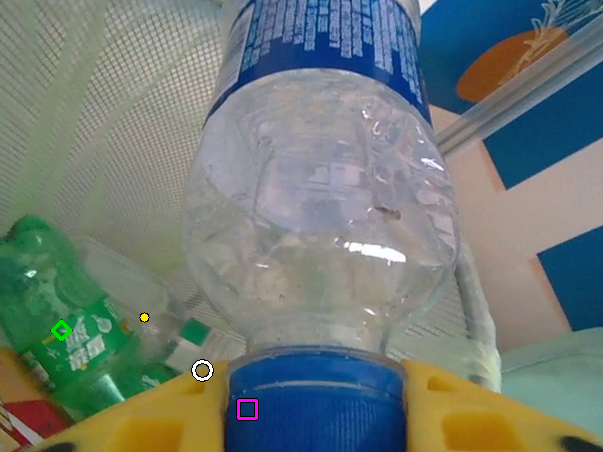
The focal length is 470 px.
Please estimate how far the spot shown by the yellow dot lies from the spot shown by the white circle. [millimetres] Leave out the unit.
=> 294
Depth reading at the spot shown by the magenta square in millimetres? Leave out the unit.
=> 75
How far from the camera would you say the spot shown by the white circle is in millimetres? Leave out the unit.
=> 89
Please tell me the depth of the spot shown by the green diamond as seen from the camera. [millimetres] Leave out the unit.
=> 289
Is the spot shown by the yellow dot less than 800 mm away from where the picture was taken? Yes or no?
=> yes
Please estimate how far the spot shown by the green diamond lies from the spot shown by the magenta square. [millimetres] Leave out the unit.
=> 258
